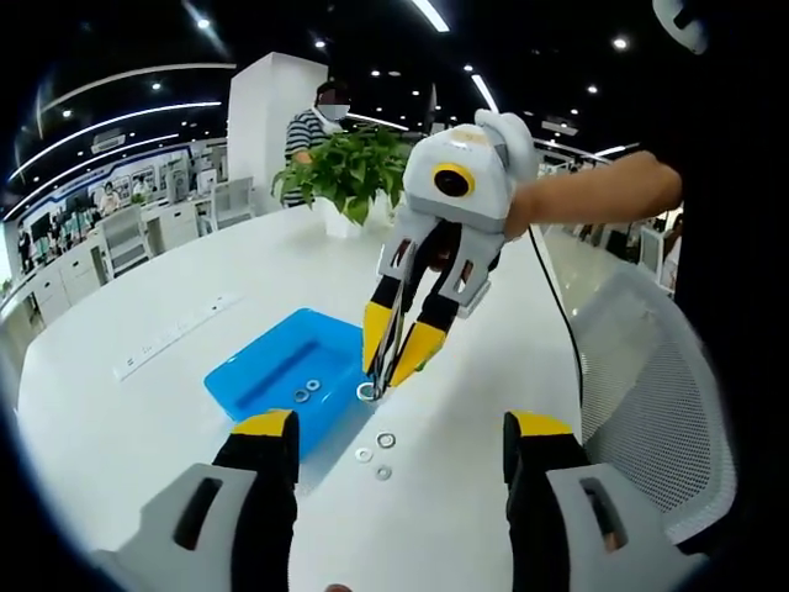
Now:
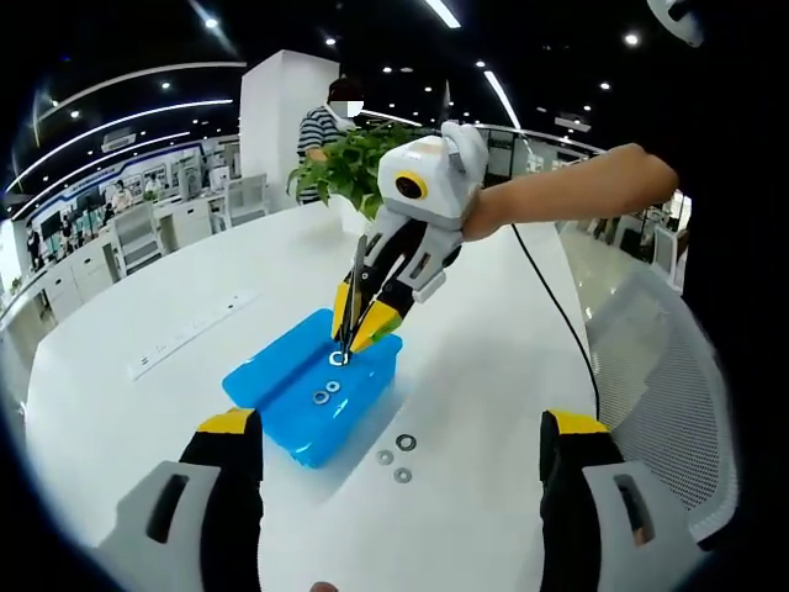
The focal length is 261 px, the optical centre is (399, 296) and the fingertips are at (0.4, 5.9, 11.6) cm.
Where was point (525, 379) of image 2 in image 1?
[507, 379]
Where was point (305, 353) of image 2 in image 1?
[286, 352]
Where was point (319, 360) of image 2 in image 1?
[301, 359]
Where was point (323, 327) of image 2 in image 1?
[307, 327]
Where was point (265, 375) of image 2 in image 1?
[247, 374]
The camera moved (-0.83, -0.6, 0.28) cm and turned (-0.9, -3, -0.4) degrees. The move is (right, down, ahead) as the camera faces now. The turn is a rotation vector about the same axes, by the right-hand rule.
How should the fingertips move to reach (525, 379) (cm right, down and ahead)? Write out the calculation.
Match in image 1: (507, 379)
Lens distortion: too large to triangulate
Estimated depth ≈ 29.6 cm
Right of the camera ≈ 16.2 cm
Down from the camera ≈ 10.6 cm
From the fingertips = (right, down, depth) − fingertips = (16.2, 10.6, 29.6) − (0.4, 5.9, 11.6) = (15.8, 4.7, 18.0) cm
Between the fingers? no
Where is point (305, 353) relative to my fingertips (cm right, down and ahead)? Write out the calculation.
Match in image 1: (286, 352)
Lens distortion: small
Without the rotation = (286, 352) rotated by (0.9, 3, 0.4) degrees = (302, 346)
Parallax in y = 346 − 353 = -7 px, too small to triangulate
Estimated depth ≈ 30.7 cm
Right of the camera ≈ -11.9 cm
Down from the camera ≈ 7.1 cm
From the fingertips = (right, down, depth) − fingertips = (-11.9, 7.1, 30.7) − (0.4, 5.9, 11.6) = (-12.3, 1.2, 19.1) cm
Between the fingers? no
